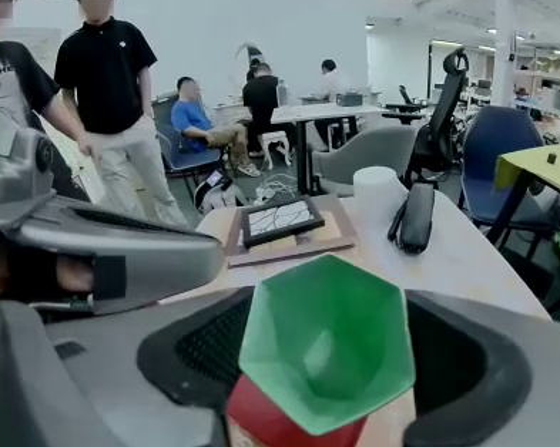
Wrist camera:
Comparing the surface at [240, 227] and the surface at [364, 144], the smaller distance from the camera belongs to the surface at [240, 227].
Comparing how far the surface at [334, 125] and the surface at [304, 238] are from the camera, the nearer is the surface at [304, 238].
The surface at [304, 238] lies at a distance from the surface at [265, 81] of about 2.1 meters.
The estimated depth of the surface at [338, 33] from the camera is 2.0 meters.
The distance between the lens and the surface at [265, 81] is 1.9 meters.
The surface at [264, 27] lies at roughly 2.0 meters from the camera.
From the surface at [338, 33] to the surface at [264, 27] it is 1.0 meters.
